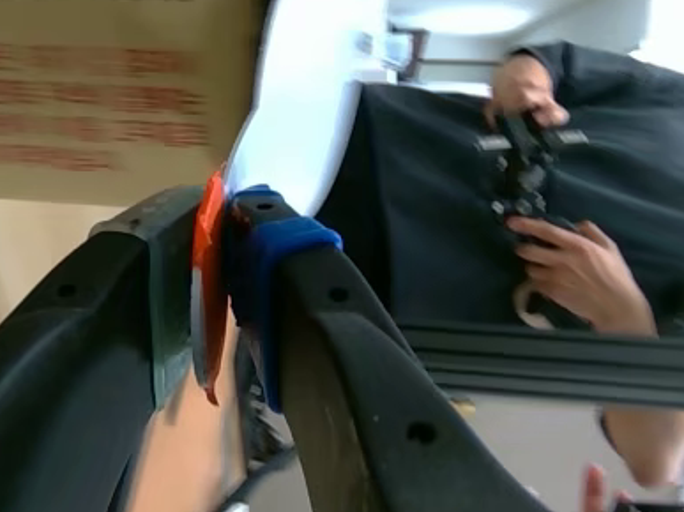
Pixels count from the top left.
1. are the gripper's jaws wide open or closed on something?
they're closed on a thin orange-red item.
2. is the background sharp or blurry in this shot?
the background looks pretty blurry.
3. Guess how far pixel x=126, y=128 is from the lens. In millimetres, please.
155 mm.
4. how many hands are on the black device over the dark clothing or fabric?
two hands
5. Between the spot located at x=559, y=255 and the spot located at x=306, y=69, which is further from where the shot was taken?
It would be the spot located at x=559, y=255.
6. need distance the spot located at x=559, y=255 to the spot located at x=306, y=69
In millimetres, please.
The distance is about 751 mm.
